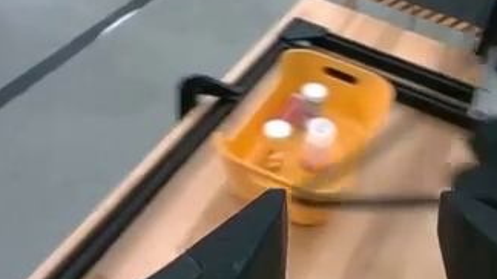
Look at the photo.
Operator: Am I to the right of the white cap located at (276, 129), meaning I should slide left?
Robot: yes
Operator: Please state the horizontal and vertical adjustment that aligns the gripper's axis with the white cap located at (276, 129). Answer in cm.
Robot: left by 5.9 centimeters, down by 13.4 centimeters
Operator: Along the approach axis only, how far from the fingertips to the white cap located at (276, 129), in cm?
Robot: 40.8 centimeters
